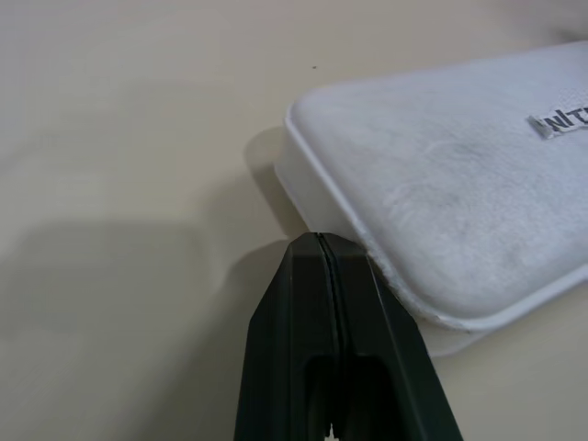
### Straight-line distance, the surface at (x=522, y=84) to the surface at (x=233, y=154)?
10.2 cm

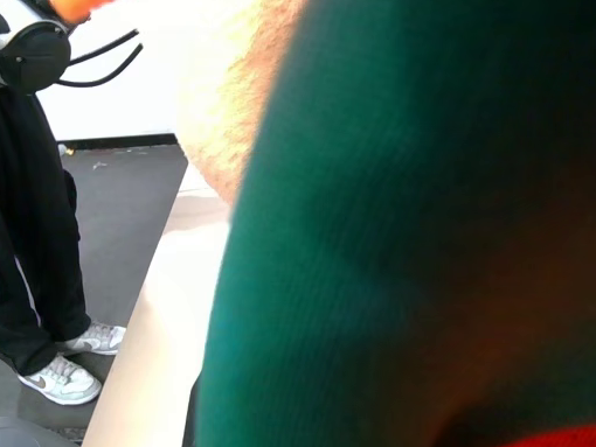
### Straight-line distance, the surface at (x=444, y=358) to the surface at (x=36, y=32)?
34.4 cm

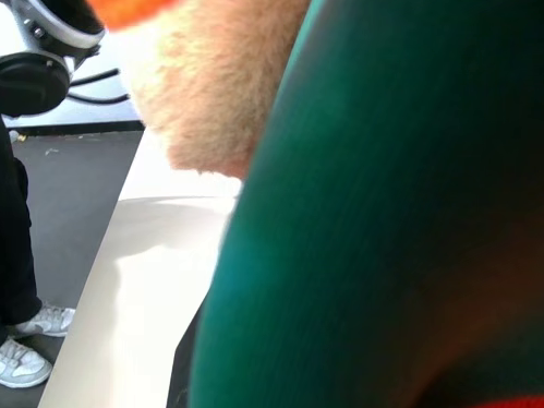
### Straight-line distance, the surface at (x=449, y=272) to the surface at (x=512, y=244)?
1.0 cm

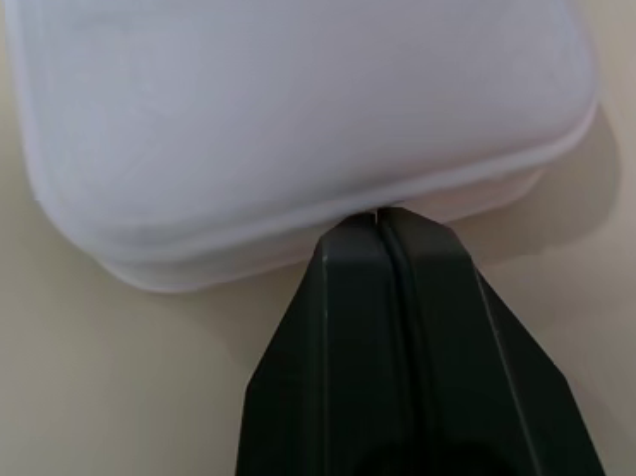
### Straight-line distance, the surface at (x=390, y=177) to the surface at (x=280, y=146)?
1.5 cm

